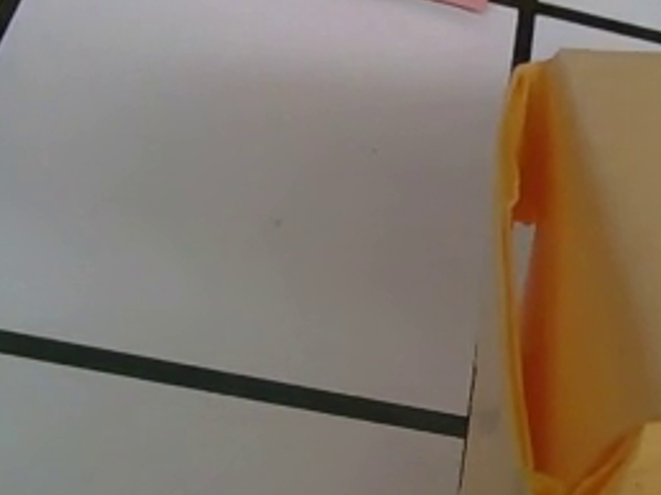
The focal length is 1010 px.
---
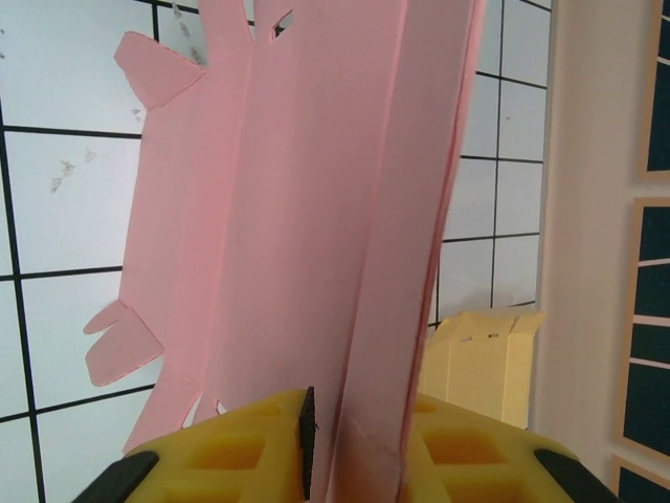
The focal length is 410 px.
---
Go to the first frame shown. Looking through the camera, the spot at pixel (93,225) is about 18.2cm away.
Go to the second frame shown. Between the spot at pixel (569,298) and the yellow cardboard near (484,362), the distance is 17.2cm.
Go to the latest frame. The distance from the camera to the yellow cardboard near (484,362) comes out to 54.5cm.
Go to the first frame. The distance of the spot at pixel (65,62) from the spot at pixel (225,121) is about 3.2cm.
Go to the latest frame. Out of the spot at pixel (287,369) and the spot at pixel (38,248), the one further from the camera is the spot at pixel (38,248).
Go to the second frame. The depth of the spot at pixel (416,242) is 7.0cm.
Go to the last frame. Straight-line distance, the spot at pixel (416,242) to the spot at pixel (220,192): 14.6cm.
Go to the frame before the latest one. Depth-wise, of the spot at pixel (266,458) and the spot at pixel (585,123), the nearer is the spot at pixel (585,123).
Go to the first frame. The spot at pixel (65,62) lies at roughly 19.9cm from the camera.
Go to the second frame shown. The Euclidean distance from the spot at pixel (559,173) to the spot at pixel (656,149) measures 11.6cm.
